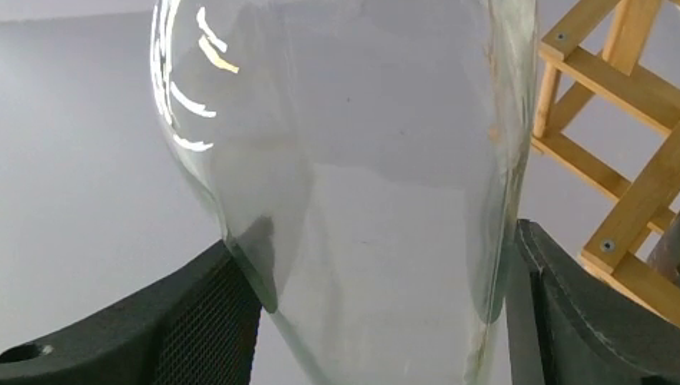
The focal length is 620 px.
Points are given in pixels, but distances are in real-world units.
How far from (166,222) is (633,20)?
51.4cm

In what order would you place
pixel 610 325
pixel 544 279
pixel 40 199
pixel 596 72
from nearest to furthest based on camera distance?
pixel 610 325
pixel 544 279
pixel 596 72
pixel 40 199

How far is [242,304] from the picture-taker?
0.125 m

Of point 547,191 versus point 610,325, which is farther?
point 547,191

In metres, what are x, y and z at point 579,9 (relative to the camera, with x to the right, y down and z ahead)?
(0.164, -0.126, 0.404)

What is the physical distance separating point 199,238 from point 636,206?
0.485 metres

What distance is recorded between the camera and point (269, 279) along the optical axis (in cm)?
12.7

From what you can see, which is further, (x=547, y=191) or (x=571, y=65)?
(x=547, y=191)

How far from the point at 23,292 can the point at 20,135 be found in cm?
19.5

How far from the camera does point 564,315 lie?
8.8 cm

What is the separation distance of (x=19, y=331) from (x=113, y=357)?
684 millimetres

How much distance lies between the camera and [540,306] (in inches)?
3.95

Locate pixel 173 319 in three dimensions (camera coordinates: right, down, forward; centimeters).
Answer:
(-2.3, 1.8, 9.3)

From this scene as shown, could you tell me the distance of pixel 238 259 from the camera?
0.123 meters

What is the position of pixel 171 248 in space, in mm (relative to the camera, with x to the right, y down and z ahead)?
(-178, 59, 695)

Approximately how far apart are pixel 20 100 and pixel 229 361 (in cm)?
78.7

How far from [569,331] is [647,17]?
431 millimetres

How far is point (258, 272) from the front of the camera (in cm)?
12.6

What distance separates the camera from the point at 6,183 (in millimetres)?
752

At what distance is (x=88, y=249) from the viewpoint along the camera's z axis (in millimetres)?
706

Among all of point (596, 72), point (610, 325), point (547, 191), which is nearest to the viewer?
point (610, 325)

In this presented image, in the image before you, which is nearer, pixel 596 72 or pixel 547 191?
pixel 596 72

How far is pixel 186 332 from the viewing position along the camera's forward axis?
9.3cm
